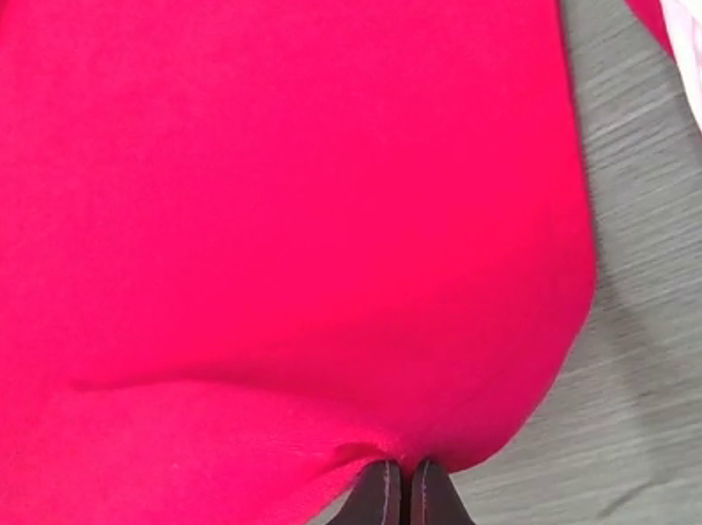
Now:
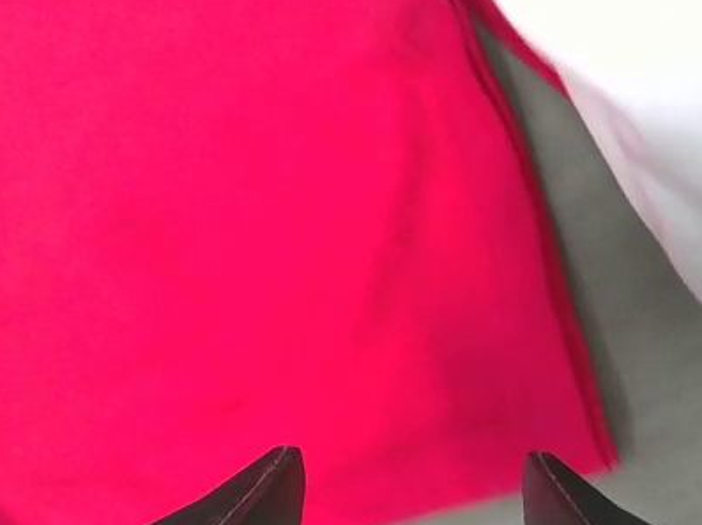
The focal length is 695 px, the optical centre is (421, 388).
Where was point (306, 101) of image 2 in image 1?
[454, 2]
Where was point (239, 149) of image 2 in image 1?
[388, 31]
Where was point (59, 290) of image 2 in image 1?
[198, 127]
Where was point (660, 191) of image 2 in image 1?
out of view
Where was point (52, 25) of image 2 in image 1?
out of view
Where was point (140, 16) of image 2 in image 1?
out of view
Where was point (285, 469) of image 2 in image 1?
on the gripper
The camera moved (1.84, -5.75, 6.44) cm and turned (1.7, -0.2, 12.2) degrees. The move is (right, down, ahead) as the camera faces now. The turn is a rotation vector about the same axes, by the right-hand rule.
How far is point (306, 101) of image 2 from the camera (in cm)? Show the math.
In image 1: (454, 2)
Lens distortion: small
Without the rotation = (454, 2) rotated by (-1.7, 0.2, -12.2) degrees = (377, 30)
Parallax in x = 377 - 306 = 71 px
Pixels from centre = 377 - 421 = -44 px
Depth = (focal length * move right - pixels from centre * move ahead) / parallax = (695 * 1.84 - (-44) * 6.44) / 71 = (1278.8 - (-283.36)) / 71 = 1562.16 / 71 = 22.0 cm
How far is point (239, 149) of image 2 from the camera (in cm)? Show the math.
In image 1: (388, 31)
Lens distortion: small
Without the rotation = (388, 31) rotated by (-1.7, 0.2, -12.2) degrees = (319, 71)
Parallax in x = 319 - 239 = 80 px
Pixels from centre = 319 - 421 = -102 px
Depth = (focal length * move right - pixels from centre * move ahead) / parallax = (695 * 1.84 - (-102) * 6.44) / 80 = (1278.8 - (-656.88)) / 80 = 1935.68 / 80 = 24.2 cm
